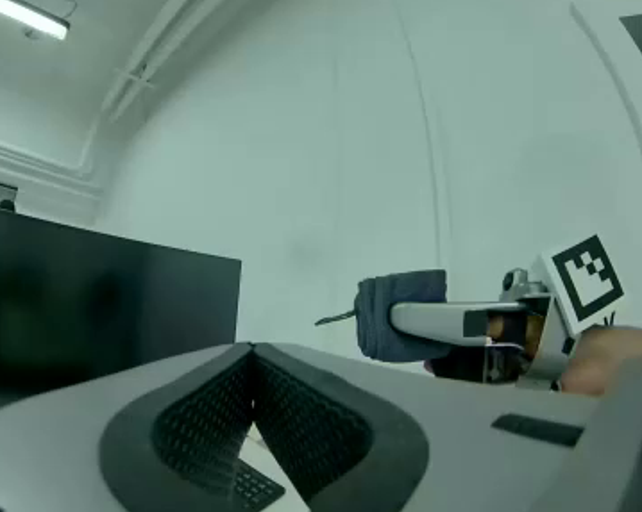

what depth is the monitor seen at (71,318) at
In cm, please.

30.7 cm

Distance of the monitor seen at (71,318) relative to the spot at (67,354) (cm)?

5.9 cm

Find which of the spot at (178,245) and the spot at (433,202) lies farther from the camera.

the spot at (178,245)

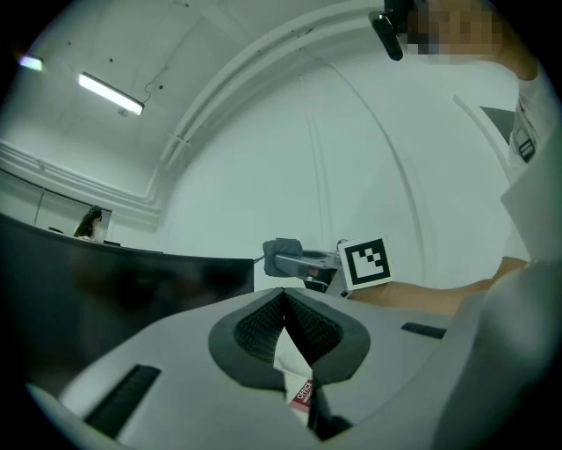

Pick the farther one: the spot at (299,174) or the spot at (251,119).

the spot at (251,119)

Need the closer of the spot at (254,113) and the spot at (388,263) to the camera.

the spot at (388,263)

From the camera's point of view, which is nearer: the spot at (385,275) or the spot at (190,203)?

the spot at (385,275)

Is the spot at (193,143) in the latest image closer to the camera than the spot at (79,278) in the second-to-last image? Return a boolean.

false

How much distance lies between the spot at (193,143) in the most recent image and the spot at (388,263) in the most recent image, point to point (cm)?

300.2 cm

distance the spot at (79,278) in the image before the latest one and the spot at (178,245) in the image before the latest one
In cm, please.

105.8 cm

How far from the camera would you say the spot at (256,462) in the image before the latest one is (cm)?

69.5 cm

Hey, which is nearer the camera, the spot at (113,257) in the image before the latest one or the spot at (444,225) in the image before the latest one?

the spot at (113,257) in the image before the latest one

